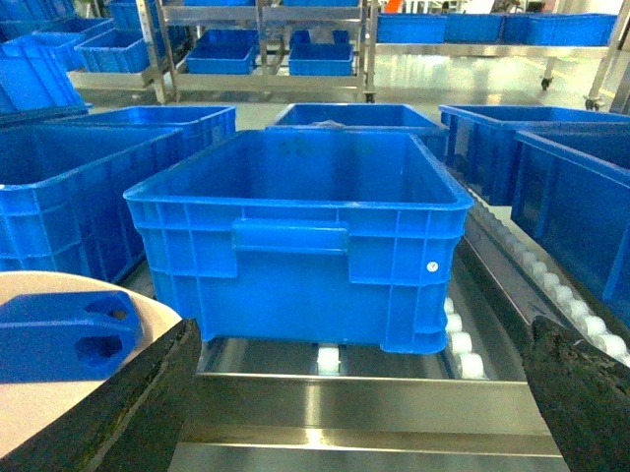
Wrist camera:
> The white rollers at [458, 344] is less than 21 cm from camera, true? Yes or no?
no
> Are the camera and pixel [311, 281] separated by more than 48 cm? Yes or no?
no
